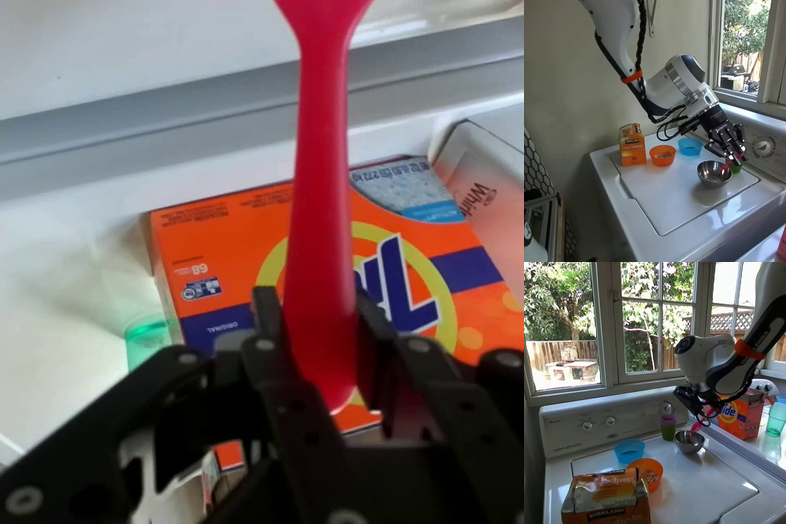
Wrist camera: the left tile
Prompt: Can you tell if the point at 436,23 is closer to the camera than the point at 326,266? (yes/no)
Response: No.

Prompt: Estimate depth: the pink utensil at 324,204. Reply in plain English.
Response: Looks like 15.1cm.

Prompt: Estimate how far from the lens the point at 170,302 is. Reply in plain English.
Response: I'd estimate 35.6cm.

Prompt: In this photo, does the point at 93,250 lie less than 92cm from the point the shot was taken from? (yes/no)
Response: Yes.

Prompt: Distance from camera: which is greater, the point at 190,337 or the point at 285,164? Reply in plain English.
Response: The point at 285,164, by depth.

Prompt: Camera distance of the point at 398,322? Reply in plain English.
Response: 35.5cm or so.

